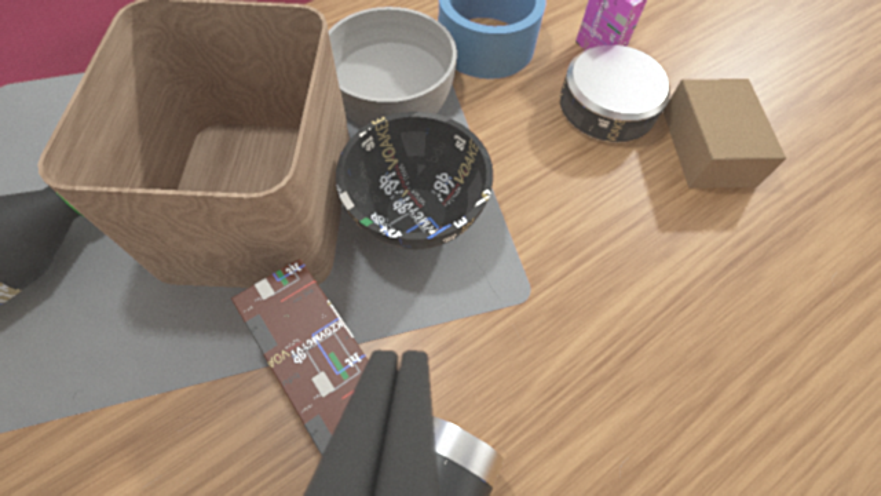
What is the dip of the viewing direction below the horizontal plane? about 62 degrees
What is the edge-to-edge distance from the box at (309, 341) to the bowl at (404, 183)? about 1.7 inches
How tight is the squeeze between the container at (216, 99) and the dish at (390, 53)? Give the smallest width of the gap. about 0.4 inches
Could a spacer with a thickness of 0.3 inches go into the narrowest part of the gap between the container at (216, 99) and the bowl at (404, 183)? no
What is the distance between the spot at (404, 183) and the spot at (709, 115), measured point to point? about 9.6 inches
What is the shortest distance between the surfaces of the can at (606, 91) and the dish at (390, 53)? about 3.7 inches
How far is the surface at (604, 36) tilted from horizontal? about 90 degrees
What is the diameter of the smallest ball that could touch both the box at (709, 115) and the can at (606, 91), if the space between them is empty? about 0.3 inches
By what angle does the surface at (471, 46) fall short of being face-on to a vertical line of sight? about 90 degrees
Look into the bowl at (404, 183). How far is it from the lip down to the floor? about 2.1 inches
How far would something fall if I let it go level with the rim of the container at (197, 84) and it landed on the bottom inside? about 4.4 inches
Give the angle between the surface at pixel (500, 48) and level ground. about 90 degrees
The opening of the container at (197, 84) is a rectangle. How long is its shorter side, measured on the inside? about 4.9 inches
